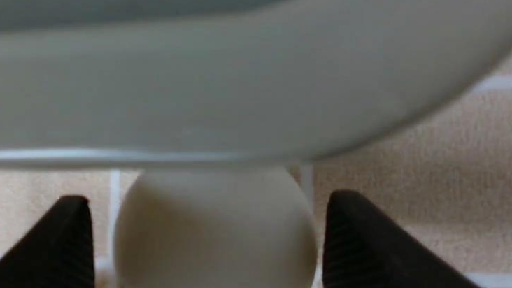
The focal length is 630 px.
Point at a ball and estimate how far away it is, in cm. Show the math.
Pixel: (215, 233)
Edge pixels: (113, 242), (317, 242)
Apparent size = 317 - 113 = 204 px
Physical size ≈ 3.7 cm
Depth = focal length · physical size / apparent size = 630 · 3.7 / 204 = 11.4 cm
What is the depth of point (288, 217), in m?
0.111
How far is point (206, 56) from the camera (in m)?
0.057
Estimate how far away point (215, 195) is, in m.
0.109
